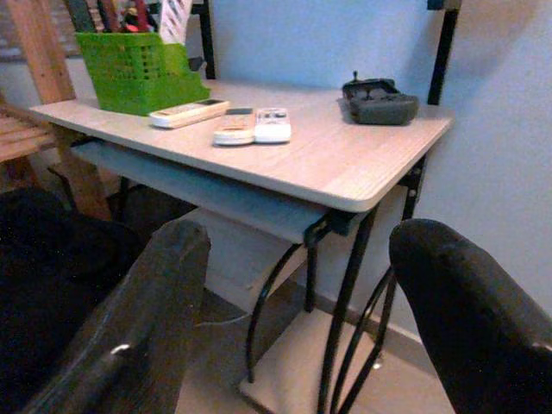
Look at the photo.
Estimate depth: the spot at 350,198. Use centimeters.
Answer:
approximately 32.6 centimeters
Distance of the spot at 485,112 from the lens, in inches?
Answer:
approximately 22.9 inches
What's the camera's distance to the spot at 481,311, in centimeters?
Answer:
approximately 6.4 centimeters
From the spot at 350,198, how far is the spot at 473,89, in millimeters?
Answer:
approximately 403 millimeters
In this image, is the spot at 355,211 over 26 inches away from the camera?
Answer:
no
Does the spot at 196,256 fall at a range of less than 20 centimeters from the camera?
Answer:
yes
